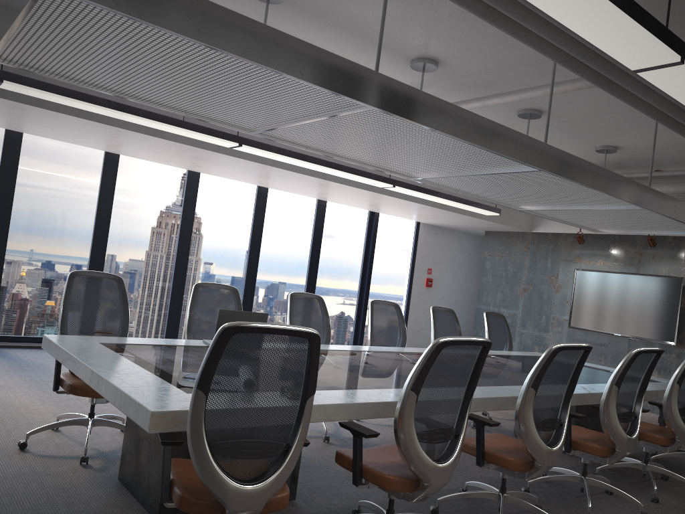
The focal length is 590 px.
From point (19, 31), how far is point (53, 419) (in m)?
2.95

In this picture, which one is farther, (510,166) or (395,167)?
(395,167)

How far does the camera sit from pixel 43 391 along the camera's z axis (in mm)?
5307

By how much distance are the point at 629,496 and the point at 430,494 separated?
1998 mm

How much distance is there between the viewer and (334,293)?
10183 mm

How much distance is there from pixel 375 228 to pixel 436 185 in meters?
5.11

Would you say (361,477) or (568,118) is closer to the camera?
(361,477)

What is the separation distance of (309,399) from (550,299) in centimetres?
834

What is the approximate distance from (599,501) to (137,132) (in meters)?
5.27

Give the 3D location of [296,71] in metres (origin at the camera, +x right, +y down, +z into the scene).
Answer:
(-0.23, -0.91, 2.89)

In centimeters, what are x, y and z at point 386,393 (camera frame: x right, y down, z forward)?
(25, 76, 329)

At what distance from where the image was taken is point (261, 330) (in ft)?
6.95

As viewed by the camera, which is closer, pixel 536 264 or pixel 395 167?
pixel 395 167

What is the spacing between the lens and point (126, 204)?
26.0 ft

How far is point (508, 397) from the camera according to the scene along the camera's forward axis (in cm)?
372

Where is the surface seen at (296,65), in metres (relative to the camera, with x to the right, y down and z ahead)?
(-0.23, -0.93, 2.89)

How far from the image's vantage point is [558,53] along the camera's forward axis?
3457mm

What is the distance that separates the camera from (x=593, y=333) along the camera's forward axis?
9.22 meters

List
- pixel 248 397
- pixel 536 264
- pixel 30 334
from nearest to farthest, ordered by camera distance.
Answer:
pixel 248 397
pixel 30 334
pixel 536 264

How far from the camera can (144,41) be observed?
2711 mm

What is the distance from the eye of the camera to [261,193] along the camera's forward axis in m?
9.17

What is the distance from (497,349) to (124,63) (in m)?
5.48

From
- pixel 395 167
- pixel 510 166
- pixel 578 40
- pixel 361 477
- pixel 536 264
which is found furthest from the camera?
pixel 536 264
